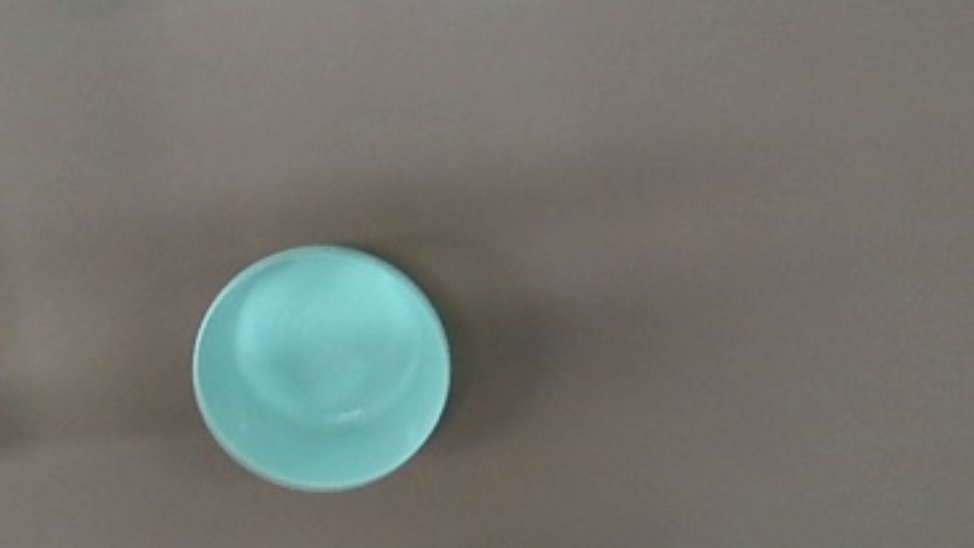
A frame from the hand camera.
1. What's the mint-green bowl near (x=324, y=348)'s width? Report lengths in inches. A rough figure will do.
5
